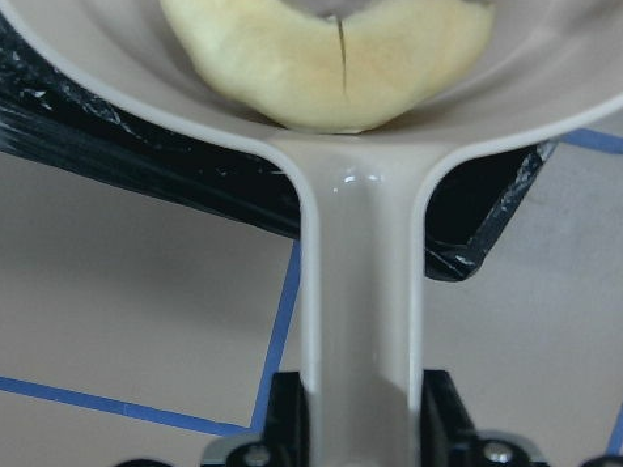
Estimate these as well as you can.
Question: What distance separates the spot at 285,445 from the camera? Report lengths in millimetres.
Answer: Around 118 mm

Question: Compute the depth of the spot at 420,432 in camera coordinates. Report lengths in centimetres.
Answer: Around 14.8 cm

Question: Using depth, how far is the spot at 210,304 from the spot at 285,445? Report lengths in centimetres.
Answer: Around 27.1 cm

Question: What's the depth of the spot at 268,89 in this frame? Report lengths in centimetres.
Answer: Around 17.9 cm

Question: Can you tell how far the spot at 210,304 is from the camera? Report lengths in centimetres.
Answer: Around 38.3 cm

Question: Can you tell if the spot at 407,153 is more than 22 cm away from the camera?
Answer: No

